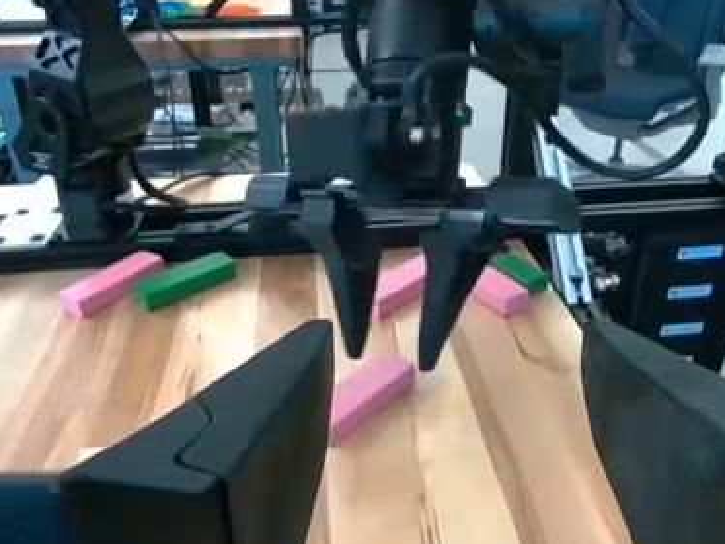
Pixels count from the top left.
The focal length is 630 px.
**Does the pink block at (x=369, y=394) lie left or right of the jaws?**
Left

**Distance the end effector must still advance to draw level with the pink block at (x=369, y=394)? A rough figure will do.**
22 cm

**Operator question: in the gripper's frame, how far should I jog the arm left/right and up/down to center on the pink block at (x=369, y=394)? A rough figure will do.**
3 cm to the left and 15 cm down

